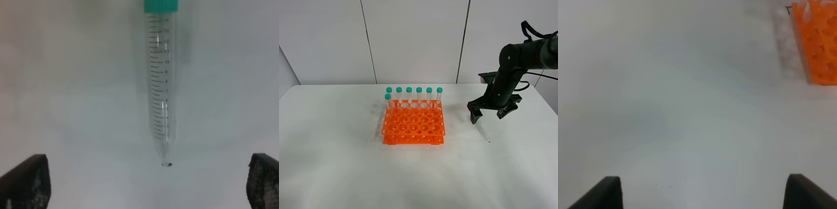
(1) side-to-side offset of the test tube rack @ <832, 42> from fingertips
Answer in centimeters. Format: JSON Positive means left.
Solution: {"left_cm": -18.3}
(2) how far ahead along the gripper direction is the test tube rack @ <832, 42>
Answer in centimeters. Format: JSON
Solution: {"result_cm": 33.2}
